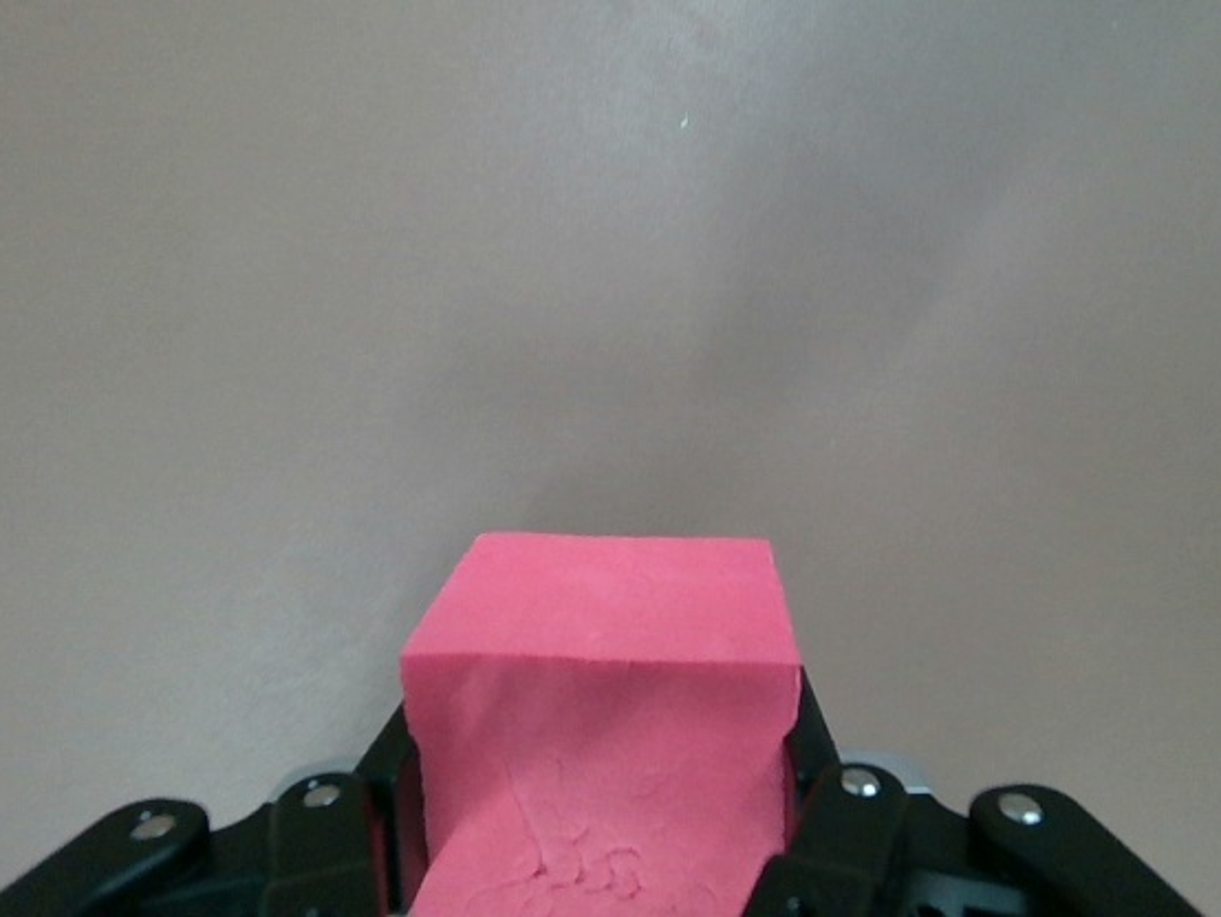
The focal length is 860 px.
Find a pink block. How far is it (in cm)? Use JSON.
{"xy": [602, 686], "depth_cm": 12.5}
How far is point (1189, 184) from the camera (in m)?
0.32
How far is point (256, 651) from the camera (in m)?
0.33
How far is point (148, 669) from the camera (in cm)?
33.2
